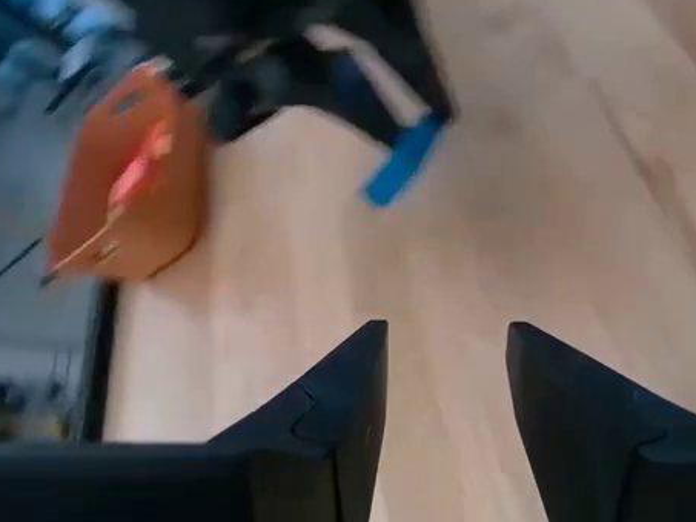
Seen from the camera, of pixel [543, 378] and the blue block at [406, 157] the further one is the blue block at [406, 157].
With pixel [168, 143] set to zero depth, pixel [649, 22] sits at -241 millimeters.
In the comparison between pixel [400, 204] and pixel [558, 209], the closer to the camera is pixel [558, 209].
